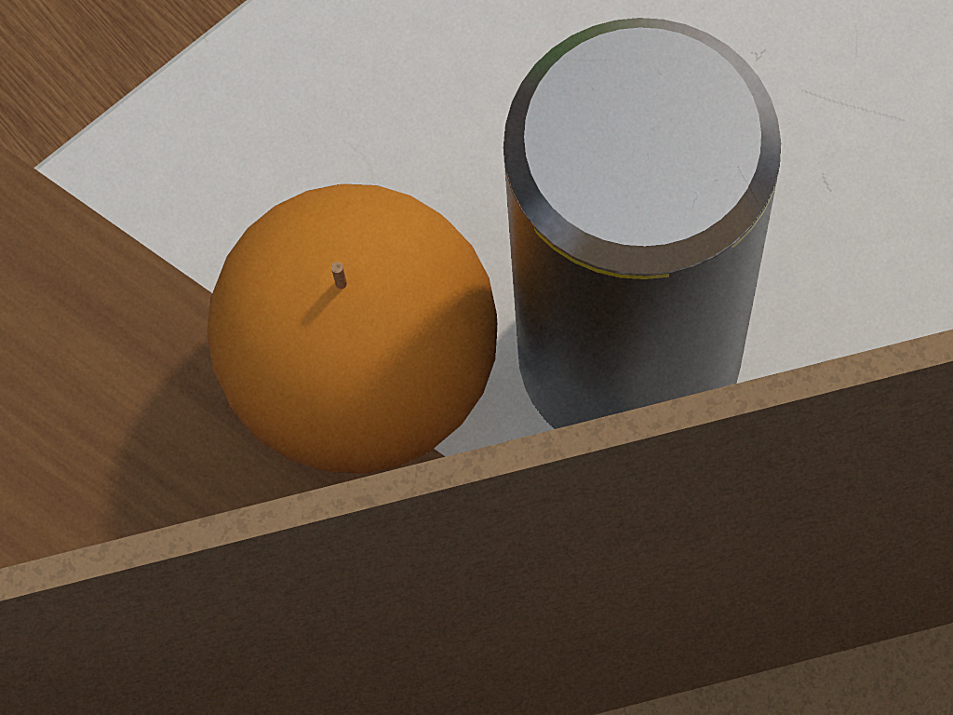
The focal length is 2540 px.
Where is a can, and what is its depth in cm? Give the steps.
Pixel: (636, 216)
Endpoints: (509, 229), (770, 210)
Size in pixels = sqrt((770 - 509)^2 + (229 - 210)^2) = 262 px
Actual size ≈ 5.3 cm
Distance = focal length * actual size / size in pixels = 2540 * 5.3 / 262 = 51.4 cm
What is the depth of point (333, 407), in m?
0.555
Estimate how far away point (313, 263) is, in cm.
55.6
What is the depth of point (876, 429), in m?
0.403
